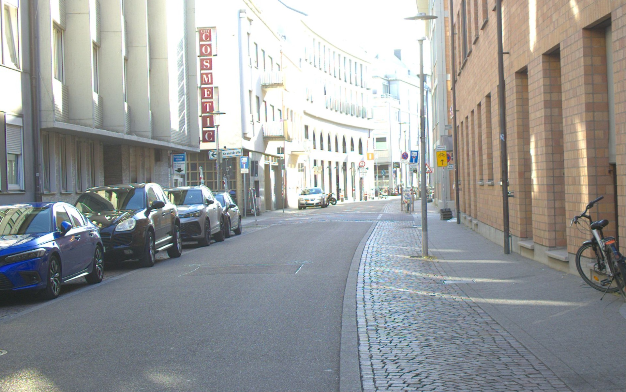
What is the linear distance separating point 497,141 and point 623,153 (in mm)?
12041

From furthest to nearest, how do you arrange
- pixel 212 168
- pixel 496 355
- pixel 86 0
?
pixel 212 168
pixel 86 0
pixel 496 355

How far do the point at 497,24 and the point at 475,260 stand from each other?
7.35 meters

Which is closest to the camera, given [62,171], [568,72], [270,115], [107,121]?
[568,72]

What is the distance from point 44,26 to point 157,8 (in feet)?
48.2

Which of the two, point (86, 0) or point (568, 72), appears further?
point (86, 0)

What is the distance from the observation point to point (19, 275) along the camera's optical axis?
15382 millimetres

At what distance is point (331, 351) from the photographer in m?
9.87

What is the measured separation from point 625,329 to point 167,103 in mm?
31210

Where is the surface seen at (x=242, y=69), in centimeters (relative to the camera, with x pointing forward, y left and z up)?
(5818, 355, 633)

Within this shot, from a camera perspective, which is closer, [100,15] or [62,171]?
[62,171]

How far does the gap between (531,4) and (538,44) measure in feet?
3.19

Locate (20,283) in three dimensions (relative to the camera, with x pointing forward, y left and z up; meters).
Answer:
(15.43, 4.02, -1.25)

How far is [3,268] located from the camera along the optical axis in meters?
15.3

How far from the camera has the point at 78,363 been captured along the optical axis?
9.36m

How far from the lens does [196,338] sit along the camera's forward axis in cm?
1080

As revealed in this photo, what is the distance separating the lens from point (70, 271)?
16437 millimetres

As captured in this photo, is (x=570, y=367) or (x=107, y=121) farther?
(x=107, y=121)

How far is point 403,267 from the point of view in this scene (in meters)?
19.7

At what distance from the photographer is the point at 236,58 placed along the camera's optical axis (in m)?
58.2

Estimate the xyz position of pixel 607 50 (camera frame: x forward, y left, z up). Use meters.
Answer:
(15.28, -4.05, 1.92)

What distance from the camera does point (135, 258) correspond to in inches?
862

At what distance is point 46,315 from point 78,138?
16254mm
